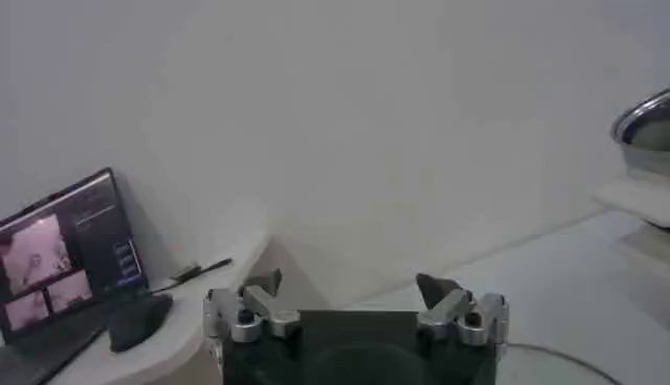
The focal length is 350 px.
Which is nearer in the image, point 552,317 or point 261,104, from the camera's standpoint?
point 552,317

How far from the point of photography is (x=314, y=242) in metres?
0.692

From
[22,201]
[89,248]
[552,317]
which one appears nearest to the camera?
[552,317]

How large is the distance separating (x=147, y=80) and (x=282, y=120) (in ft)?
0.873

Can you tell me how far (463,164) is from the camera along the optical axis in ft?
2.008

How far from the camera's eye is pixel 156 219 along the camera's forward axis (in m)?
0.722

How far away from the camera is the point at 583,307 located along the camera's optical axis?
44.5 centimetres

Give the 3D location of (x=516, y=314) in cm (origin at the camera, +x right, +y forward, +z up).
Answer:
(26.1, 48.6, -17.2)

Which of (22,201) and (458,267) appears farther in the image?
(22,201)

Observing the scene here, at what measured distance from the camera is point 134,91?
0.650 meters

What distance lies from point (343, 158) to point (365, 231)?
0.150 m

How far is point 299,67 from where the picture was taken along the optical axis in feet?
1.966

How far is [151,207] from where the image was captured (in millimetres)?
717

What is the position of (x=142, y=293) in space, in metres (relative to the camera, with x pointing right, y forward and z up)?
(-0.358, 0.647, -0.190)

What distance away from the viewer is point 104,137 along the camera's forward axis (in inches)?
26.93

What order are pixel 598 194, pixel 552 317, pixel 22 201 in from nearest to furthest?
pixel 598 194 → pixel 552 317 → pixel 22 201

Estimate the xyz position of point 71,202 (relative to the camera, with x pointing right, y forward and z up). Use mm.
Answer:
(-538, 707, -20)

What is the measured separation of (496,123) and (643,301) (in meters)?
0.317

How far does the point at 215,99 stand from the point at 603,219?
28.21 inches

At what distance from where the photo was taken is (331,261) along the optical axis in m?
0.700

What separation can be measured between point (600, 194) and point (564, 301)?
0.772 ft

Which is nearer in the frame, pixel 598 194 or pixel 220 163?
pixel 598 194

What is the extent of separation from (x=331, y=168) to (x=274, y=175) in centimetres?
11.0
